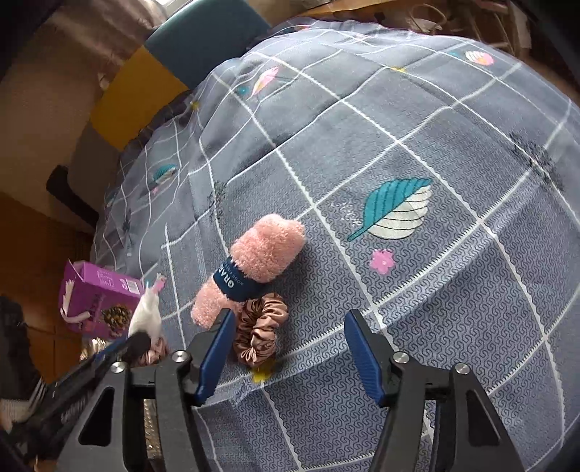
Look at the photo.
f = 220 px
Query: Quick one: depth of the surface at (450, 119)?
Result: 14.8 centimetres
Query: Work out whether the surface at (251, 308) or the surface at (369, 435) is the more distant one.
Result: The surface at (251, 308)
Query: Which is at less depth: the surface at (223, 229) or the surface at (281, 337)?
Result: The surface at (281, 337)
